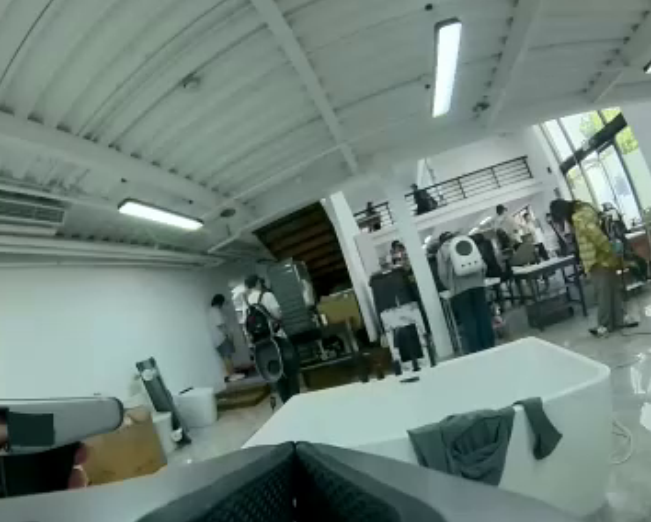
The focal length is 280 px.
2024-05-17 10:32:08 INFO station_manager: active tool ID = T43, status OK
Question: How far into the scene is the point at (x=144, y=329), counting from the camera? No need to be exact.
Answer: around 3.2m

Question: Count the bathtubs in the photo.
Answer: There is one bathtub.

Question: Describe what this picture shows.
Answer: A bright indoor space with a white ribbed ceiling, where several people stand around tables and equipment behind a white bathtub with a dark garment draped over its edge, and a railed upper level is visible in the background.

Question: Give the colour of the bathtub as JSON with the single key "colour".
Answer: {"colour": "white"}

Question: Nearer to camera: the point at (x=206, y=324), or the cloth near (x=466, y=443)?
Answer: the cloth near (x=466, y=443)

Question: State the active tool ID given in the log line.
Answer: The active tool ID is T43.

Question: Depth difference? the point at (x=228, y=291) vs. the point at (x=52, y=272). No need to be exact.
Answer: around 3.1m

